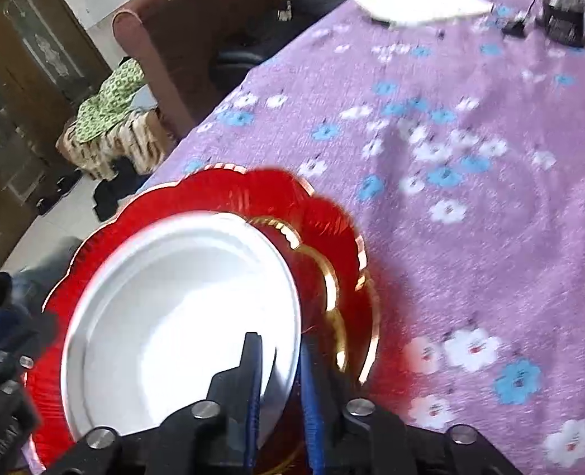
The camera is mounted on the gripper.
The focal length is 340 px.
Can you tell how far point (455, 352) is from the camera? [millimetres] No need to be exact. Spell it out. One hundred thirty-seven millimetres.
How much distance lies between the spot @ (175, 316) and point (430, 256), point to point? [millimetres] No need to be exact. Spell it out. One hundred thirty-eight millimetres.
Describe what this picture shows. A dark gripper reaches over a white dish sitting in a red, gold-rimmed dish on a purple cloth with blue and white flowers.
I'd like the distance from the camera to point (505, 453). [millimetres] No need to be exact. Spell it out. One hundred millimetres.
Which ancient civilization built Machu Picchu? The Inca
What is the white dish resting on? It is resting on a red dish with a gold-coloured scalloped rim.
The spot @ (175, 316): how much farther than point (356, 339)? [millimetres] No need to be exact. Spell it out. Forty-seven millimetres.
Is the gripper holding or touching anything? The dark gripper's fingers reach over the white dish, but it isn't clear whether they are gripping it.
